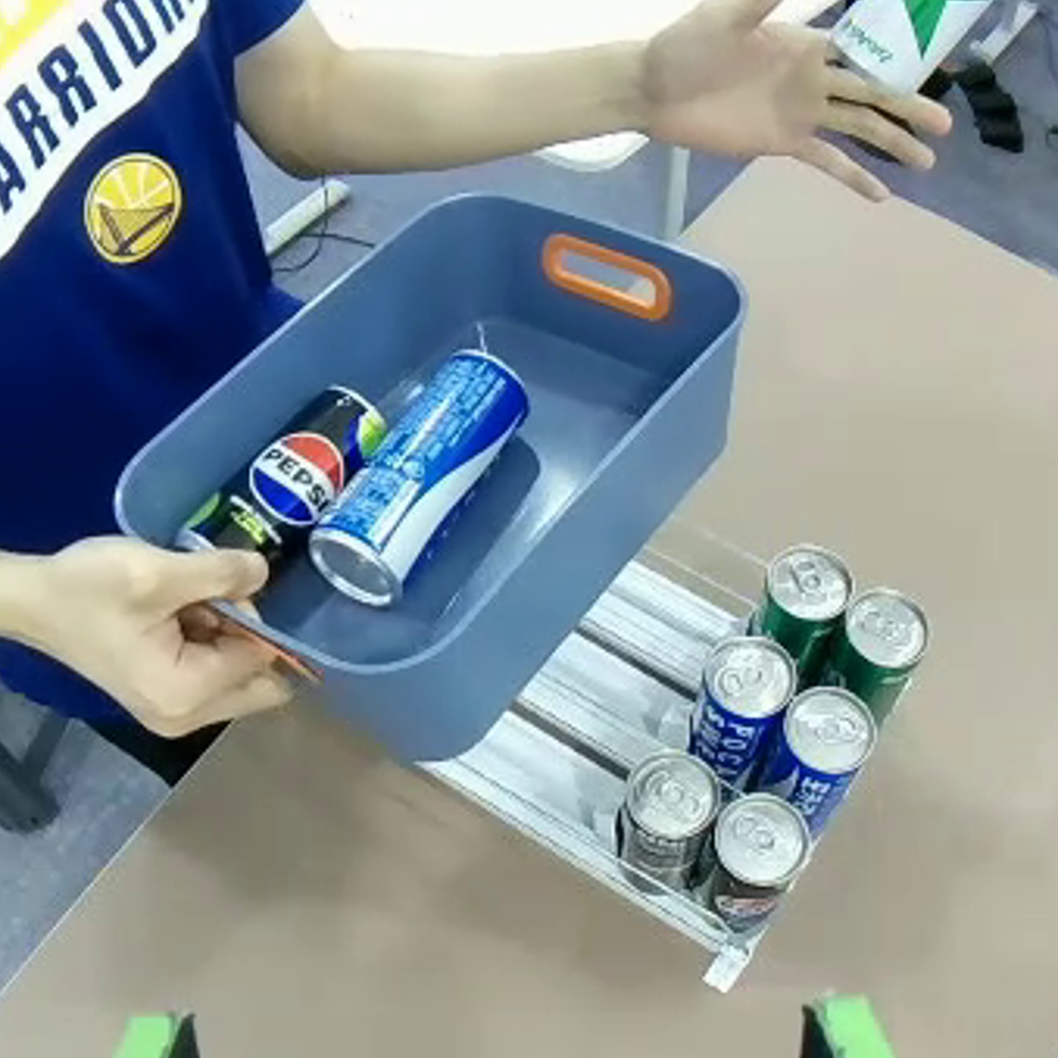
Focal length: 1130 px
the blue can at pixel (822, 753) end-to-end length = 6.9 cm
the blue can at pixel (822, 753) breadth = 4.7 cm
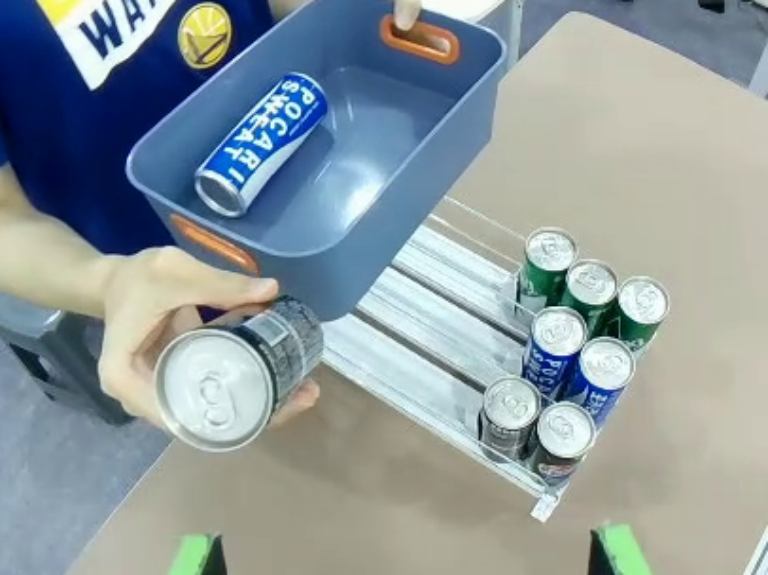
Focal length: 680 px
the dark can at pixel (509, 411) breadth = 4.6 cm
